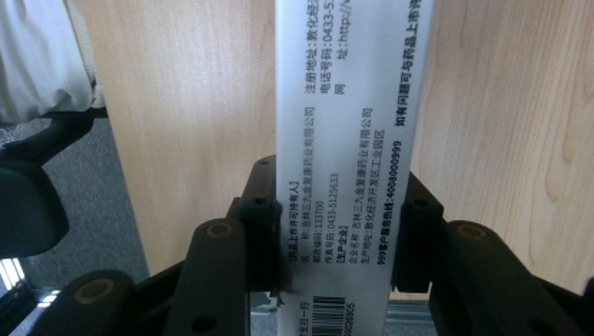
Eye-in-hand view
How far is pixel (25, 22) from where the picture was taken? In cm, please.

~23.6 cm

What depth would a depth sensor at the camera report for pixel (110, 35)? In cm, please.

~21.2 cm

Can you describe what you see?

A black gripper holds a long white box printed with Chinese text and a barcode above a light wood-grain surface, with grey carpet and part of a black chair off to the left.

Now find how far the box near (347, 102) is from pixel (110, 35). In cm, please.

~21.7 cm

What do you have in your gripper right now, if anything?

a white box with printed text

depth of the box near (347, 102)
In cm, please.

~6.4 cm

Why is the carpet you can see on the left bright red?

The carpet on the left isn't red; it's grey.

